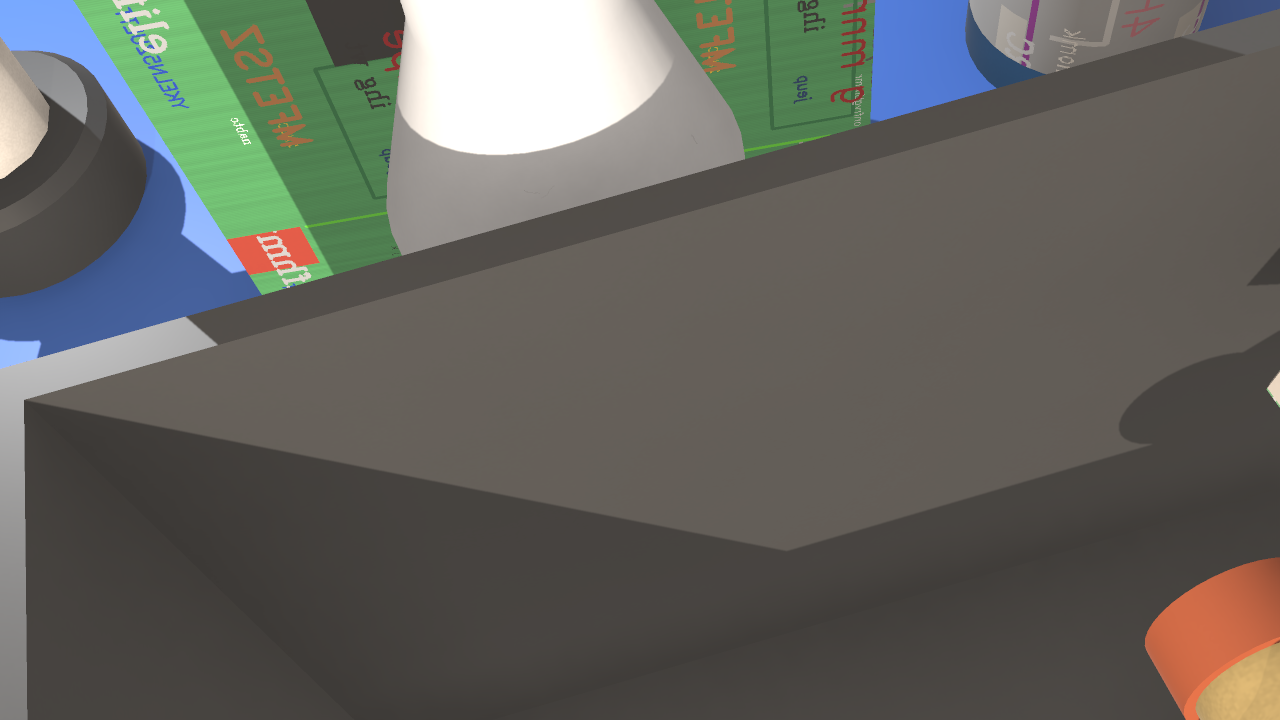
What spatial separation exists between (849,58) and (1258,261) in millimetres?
105

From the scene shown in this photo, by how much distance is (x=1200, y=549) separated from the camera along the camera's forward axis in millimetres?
316

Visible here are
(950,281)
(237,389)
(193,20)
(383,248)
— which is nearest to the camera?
(237,389)

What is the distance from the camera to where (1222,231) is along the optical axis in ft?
0.702

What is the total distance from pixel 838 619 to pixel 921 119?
0.167 metres

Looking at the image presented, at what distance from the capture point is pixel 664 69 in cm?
19.5

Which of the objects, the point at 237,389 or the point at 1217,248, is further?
the point at 1217,248

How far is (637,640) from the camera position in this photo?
0.296m

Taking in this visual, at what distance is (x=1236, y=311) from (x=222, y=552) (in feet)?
0.587

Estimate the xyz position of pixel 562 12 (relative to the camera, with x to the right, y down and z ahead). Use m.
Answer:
(-0.010, -0.045, 0.175)

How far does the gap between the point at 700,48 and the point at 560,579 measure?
0.383 ft

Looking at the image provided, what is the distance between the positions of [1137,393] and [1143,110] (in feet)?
0.291

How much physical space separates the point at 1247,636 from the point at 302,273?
23.0cm

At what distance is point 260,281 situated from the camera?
339 millimetres

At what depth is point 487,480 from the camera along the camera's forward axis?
0.220m

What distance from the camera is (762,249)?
0.611 feet

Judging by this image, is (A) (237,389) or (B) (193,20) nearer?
(A) (237,389)

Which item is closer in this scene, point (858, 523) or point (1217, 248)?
point (1217, 248)

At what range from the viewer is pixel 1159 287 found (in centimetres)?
22.4

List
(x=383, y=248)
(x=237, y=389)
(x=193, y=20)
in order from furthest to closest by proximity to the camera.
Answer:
(x=383, y=248), (x=193, y=20), (x=237, y=389)

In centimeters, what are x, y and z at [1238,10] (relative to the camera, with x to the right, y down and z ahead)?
(17.9, -10.5, 40.3)

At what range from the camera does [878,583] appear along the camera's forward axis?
1.001ft

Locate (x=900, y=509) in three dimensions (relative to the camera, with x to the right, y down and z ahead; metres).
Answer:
(0.053, 0.030, 0.273)
